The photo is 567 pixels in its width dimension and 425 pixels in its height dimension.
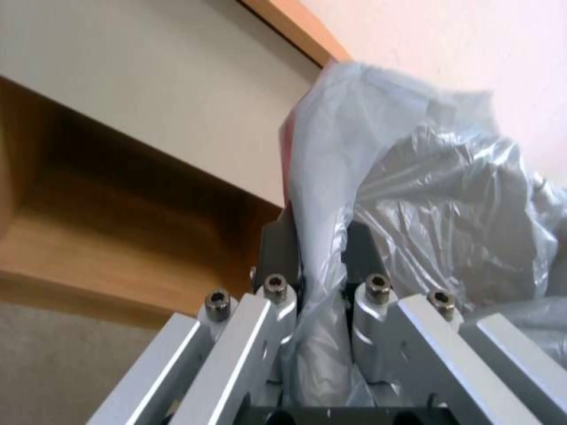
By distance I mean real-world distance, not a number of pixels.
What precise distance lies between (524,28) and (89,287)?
3.460 ft

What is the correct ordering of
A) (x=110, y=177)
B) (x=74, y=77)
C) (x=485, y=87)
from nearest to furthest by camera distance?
(x=74, y=77) < (x=110, y=177) < (x=485, y=87)

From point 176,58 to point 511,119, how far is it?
101.5 centimetres

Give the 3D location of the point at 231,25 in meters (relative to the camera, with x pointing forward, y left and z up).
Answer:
(0.270, 0.049, 0.131)

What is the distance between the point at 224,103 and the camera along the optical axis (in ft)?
1.012

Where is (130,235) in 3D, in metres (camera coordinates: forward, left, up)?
(0.500, 0.265, -0.030)

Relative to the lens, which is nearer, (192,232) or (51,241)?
(51,241)

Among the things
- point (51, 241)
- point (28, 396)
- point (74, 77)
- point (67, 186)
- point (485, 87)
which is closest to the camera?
point (74, 77)

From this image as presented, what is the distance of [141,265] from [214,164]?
23.3cm

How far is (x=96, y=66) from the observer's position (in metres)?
0.266

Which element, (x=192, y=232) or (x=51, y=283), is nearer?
(x=51, y=283)

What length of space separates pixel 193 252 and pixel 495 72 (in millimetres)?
866

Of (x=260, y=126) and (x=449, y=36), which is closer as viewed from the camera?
(x=260, y=126)

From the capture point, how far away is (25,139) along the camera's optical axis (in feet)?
1.182

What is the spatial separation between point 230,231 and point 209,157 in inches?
13.14

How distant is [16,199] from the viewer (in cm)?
38.9

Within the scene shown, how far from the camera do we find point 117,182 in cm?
54.9

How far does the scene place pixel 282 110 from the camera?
32.4cm

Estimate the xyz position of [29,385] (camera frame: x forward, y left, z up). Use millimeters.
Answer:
(367, 324, -167)

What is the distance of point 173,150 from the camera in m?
0.325

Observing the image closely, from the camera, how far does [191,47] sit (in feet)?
0.899

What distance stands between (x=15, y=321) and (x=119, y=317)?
0.413 feet

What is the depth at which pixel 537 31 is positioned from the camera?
0.751 m
